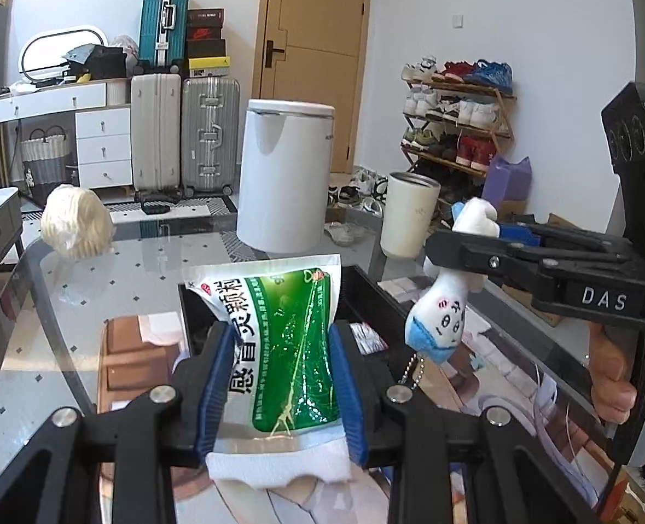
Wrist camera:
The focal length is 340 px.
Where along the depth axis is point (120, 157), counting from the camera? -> Approx. 1.64 metres
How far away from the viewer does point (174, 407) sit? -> Approx. 0.07 metres
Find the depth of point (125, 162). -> Approx. 1.67 metres
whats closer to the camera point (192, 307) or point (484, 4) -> Point (192, 307)
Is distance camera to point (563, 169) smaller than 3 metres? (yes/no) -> Yes
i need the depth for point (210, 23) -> Approx. 1.59 metres
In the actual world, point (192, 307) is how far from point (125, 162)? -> Approx. 1.85 metres
